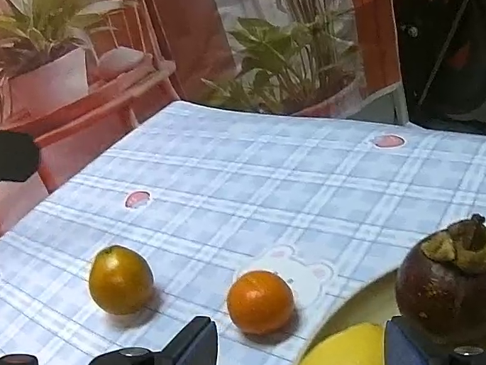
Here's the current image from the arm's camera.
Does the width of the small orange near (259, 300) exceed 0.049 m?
Nope.
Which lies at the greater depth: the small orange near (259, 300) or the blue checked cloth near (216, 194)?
The blue checked cloth.
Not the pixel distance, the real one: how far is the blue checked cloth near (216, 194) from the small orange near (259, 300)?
Approximately 0.165 m.
